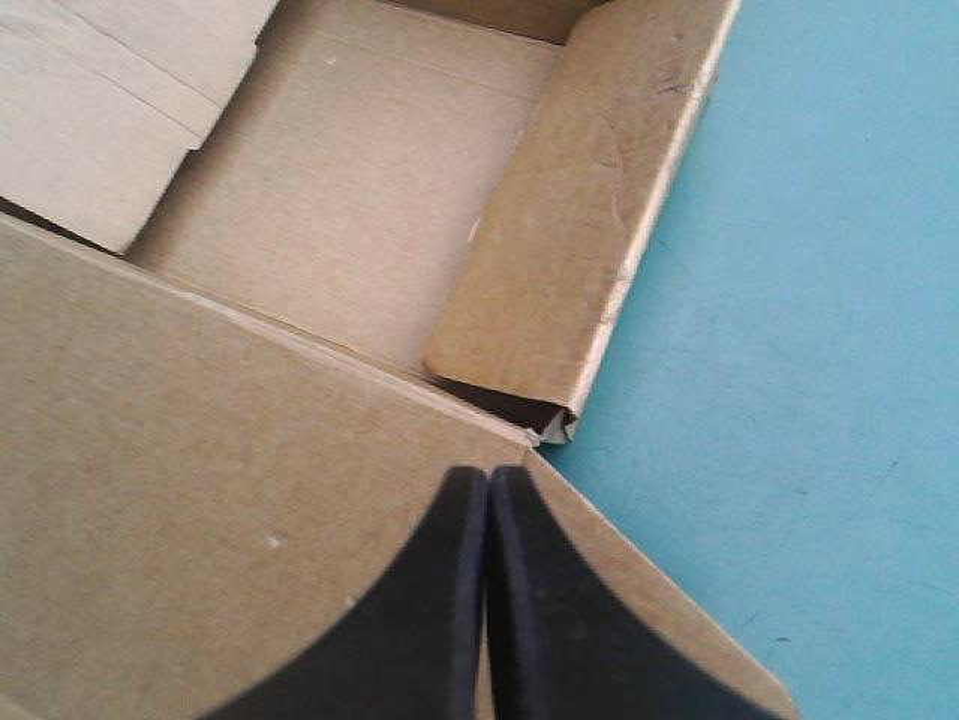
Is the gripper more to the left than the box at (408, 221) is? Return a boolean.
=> False
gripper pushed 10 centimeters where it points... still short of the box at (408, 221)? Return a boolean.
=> True
